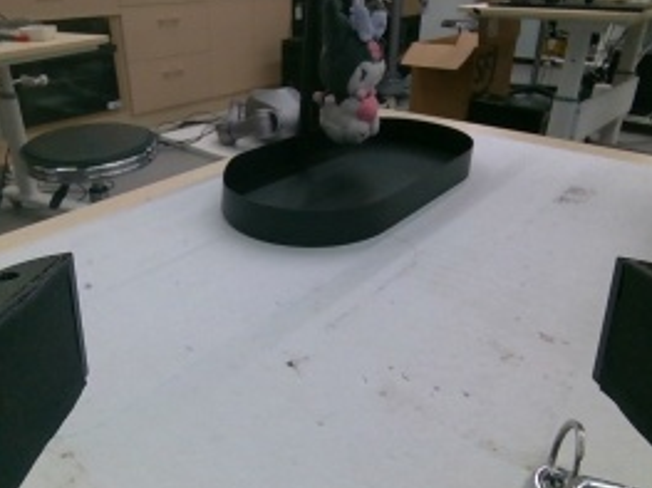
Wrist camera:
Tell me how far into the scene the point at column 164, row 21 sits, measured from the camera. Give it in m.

The depth is 2.793 m.

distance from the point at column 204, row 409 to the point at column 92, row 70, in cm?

Around 280.2 cm, point to point.

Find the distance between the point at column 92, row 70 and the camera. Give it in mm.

Maybe 2635 mm.

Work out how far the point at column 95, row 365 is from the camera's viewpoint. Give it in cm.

About 27.6 cm from the camera.

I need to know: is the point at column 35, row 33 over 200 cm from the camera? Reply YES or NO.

NO

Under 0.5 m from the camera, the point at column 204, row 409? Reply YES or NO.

YES

